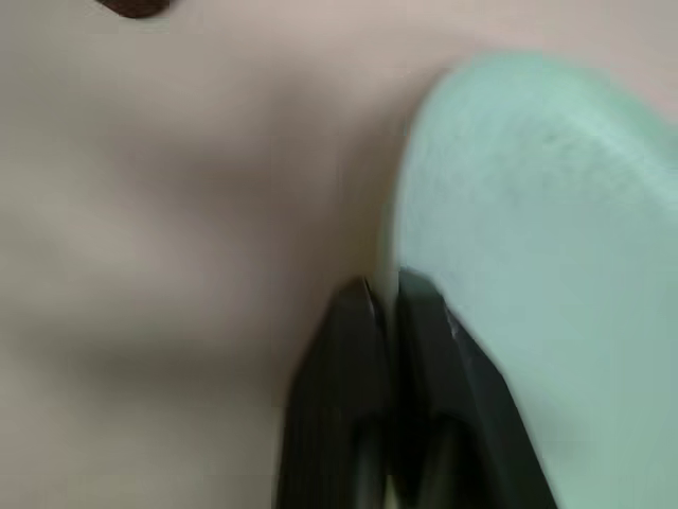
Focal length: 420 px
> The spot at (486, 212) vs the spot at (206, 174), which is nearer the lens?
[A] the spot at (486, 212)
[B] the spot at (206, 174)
B
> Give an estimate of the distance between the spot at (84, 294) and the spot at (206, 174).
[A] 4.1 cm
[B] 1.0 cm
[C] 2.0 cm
A
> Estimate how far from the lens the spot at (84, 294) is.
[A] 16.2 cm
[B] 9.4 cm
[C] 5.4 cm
B
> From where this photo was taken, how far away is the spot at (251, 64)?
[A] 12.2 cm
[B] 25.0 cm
A
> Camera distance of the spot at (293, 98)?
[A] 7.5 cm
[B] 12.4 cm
B
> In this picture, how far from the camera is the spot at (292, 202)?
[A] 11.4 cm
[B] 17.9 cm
A
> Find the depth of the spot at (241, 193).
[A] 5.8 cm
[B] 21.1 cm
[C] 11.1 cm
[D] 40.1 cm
C
